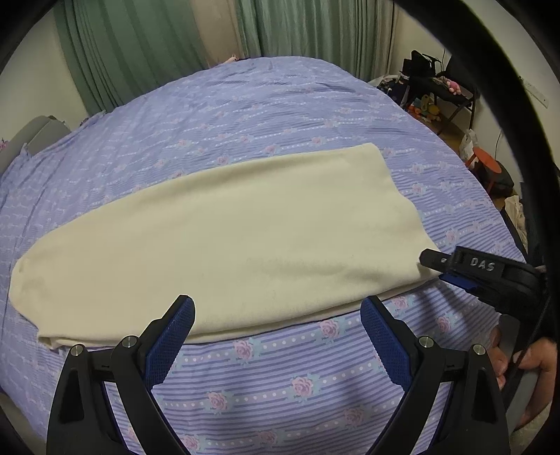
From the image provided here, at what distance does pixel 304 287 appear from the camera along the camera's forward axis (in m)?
0.220

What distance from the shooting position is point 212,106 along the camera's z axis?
494mm

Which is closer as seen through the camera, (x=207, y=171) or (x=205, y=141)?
(x=207, y=171)

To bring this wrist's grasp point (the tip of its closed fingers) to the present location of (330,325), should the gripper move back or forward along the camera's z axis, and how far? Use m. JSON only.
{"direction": "forward", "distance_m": 0.071}

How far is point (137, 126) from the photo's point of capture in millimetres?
502

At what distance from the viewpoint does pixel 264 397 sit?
16.5cm

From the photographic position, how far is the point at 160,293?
224mm

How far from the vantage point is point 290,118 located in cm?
42.0

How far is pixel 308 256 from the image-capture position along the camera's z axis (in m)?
0.239

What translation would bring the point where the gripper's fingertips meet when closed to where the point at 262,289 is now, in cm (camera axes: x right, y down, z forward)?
(-1.6, 1.9, 9.1)

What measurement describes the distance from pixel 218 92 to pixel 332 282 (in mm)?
680

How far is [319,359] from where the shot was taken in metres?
0.184

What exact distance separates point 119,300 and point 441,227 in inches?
18.38

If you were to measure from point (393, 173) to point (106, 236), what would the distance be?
49.4 centimetres

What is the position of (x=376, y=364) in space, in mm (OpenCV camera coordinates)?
(98, 125, 172)

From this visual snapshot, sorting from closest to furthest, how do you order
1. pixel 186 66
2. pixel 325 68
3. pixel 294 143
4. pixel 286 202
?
pixel 286 202, pixel 294 143, pixel 325 68, pixel 186 66

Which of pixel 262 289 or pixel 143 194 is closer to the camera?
pixel 262 289

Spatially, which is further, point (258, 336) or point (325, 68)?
point (325, 68)

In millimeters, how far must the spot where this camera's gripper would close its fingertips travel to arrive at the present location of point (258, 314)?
89

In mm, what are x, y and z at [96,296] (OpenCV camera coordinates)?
(-265, 86, 225)

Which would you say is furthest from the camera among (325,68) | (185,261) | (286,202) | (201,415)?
(325,68)

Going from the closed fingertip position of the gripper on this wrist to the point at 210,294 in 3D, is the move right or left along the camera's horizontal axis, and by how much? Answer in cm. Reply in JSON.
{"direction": "left", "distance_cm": 7.3}

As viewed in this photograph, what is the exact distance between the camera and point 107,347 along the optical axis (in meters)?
0.191

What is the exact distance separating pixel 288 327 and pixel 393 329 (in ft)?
0.455

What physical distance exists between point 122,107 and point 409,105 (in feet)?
7.734

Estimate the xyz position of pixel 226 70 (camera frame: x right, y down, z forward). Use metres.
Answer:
(-0.251, -0.829, 0.802)

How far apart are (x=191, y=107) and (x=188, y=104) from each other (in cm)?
5.0
